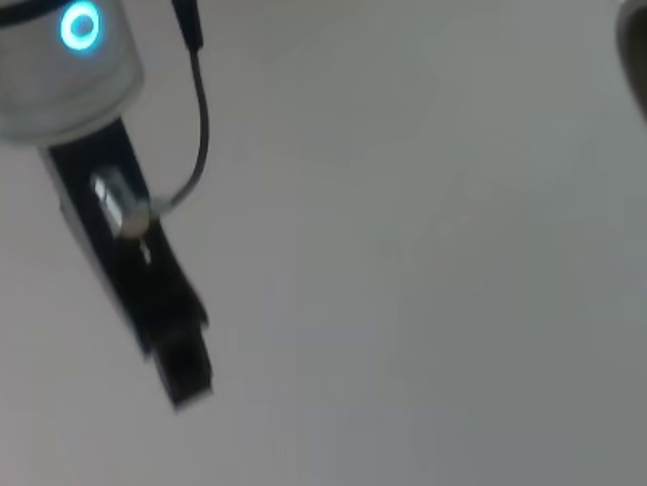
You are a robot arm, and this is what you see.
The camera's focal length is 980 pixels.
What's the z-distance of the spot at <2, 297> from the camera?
Somewhere near 0.599 metres.
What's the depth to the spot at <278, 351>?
Estimated at 0.567 metres.
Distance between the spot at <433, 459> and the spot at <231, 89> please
About 0.269 metres apart.
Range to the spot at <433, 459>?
About 0.537 metres from the camera.
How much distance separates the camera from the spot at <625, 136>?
Maybe 0.600 metres.
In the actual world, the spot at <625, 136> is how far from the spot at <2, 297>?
Approximately 0.390 metres.
